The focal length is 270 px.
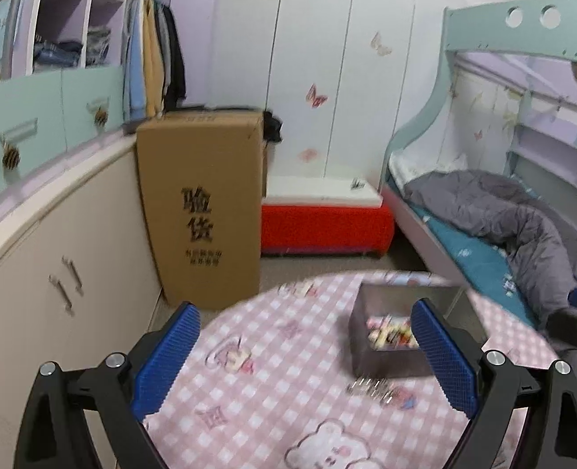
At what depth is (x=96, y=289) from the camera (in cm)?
62.2

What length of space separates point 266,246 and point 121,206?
2.712 ft

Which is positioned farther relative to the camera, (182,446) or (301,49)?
(301,49)

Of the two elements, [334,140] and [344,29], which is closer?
[344,29]

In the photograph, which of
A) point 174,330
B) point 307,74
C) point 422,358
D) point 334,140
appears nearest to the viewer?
point 174,330

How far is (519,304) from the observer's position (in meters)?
0.696

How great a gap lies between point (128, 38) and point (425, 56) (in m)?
1.574

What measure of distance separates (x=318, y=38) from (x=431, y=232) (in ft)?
3.868

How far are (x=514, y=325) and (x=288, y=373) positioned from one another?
355 millimetres

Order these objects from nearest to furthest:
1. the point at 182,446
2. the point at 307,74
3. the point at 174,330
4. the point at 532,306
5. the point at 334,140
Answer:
the point at 174,330, the point at 182,446, the point at 532,306, the point at 307,74, the point at 334,140

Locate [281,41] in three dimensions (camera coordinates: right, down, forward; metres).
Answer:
(-0.053, -1.035, 1.212)

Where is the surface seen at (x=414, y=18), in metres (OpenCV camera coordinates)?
(0.729, -1.281, 1.122)

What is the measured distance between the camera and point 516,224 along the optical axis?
2.908ft

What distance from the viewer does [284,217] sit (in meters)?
1.376

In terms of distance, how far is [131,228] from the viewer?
33.72 inches

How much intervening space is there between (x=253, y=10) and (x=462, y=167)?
1639 mm

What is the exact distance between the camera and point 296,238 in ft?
4.792

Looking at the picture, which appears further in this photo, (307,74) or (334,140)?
(334,140)

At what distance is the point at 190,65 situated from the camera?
1158mm

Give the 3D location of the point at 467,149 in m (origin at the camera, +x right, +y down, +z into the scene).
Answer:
(1.260, -0.599, 1.579)

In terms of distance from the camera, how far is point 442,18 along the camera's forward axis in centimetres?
110.1

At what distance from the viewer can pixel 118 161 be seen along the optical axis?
72.8cm

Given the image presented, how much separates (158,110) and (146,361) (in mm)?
1159
